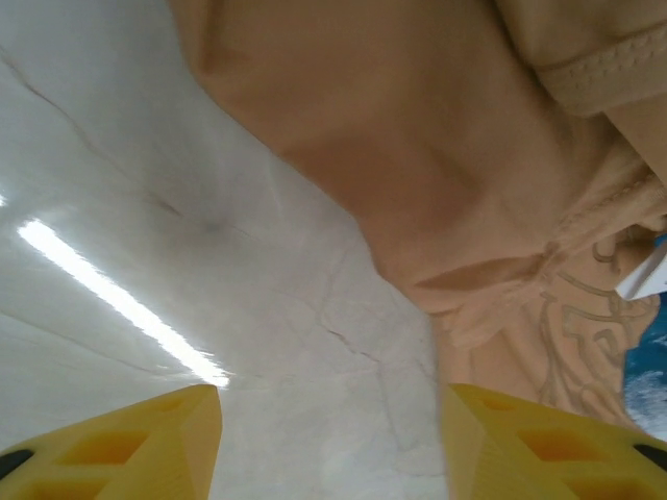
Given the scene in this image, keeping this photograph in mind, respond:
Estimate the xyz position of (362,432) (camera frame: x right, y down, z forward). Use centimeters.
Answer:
(1.4, 7.5, 16.9)

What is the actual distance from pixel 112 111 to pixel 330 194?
54 mm

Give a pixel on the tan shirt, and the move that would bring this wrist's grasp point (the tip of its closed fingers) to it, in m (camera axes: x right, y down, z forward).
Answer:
(417,135), offset (0.022, -0.064, 0.010)

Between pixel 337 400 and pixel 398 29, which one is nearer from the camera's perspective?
pixel 398 29

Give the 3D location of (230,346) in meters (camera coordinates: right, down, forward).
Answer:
(-0.031, 0.030, 0.129)

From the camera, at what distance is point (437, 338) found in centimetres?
15.4

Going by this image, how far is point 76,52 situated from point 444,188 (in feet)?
0.29

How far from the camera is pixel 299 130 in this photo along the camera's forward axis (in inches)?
3.88

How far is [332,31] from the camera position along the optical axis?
90 mm

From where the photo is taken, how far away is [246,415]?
145 mm

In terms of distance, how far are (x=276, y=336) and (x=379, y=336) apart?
38 mm

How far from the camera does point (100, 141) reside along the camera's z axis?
9.2cm

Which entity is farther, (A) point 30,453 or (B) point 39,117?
(B) point 39,117

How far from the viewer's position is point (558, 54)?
0.09 meters

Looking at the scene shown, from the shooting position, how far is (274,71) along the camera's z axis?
92mm

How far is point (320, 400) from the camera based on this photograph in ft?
0.50

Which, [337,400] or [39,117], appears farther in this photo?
[337,400]

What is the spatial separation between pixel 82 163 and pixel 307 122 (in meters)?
0.05
